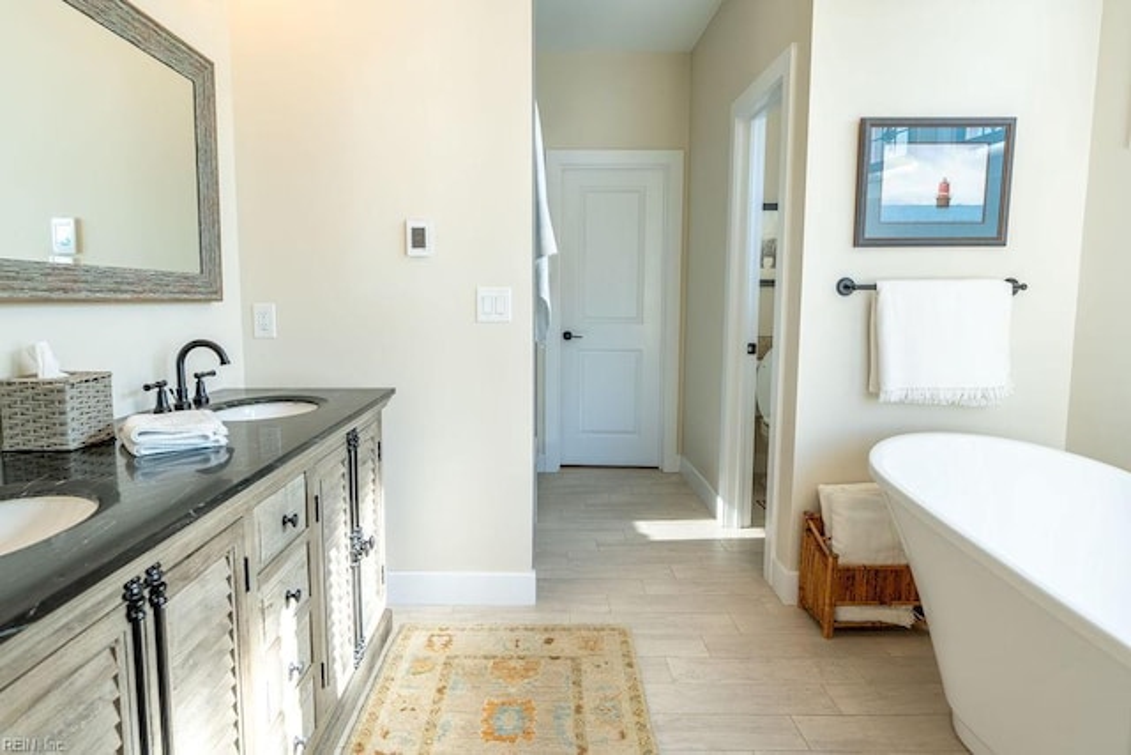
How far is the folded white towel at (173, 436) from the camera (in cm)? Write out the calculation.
Edge pixels: (118, 438), (227, 427)
Actual size ≈ 21.8 cm
Apparent size = √((227 - 118)² + (438 - 427)²) = 110 px
Focal length ≈ 600 px
Distance = focal length × actual size / apparent size = 600 × 21.8 / 110 = 118.9 cm
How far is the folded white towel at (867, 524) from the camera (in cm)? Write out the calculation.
Edge pixels: (818, 486), (906, 564)
Actual size ≈ 40.8 cm
Apparent size = √((906 - 818)² + (564 - 486)²) = 118 px
Distance = focal length × actual size / apparent size = 600 × 40.8 / 118 = 207.5 cm
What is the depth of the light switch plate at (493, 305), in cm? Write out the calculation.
Edge pixels: (493, 286), (493, 323)
Actual size ≈ 13.4 cm
Apparent size = 323 - 286 = 37 px
Distance = focal length × actual size / apparent size = 600 × 13.4 / 37 = 217.3 cm
